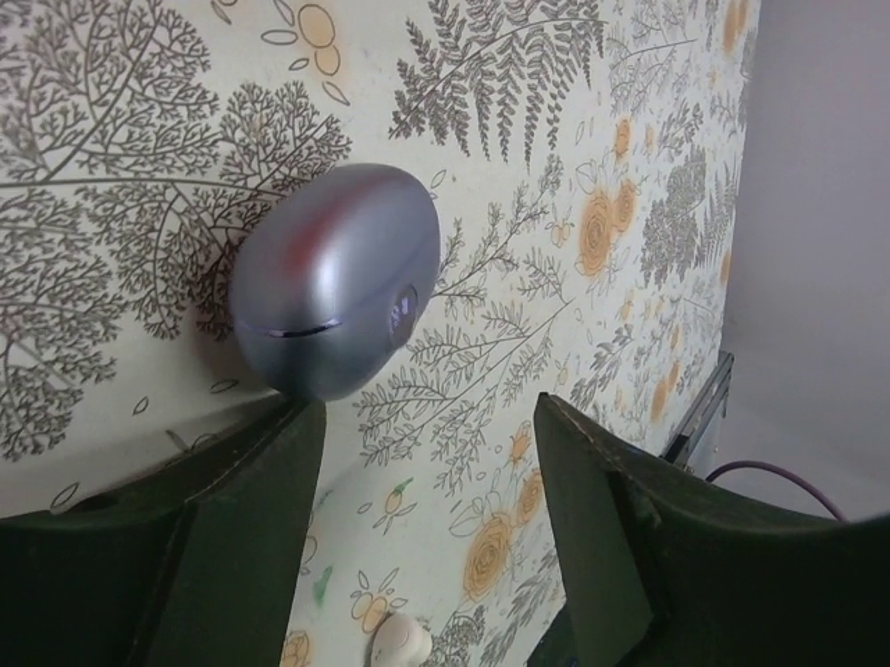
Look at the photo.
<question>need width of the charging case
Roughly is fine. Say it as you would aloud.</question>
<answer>six centimetres</answer>
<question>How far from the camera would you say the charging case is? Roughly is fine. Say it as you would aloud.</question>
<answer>eleven centimetres</answer>
